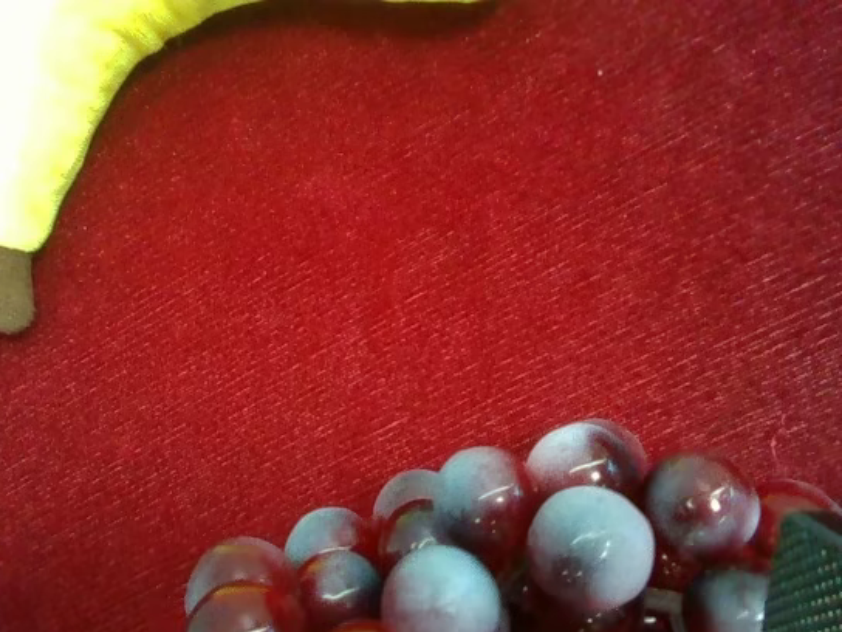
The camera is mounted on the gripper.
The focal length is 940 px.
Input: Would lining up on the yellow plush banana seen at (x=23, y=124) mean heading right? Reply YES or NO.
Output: NO
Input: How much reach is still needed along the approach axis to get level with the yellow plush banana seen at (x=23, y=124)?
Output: 14.0 centimetres
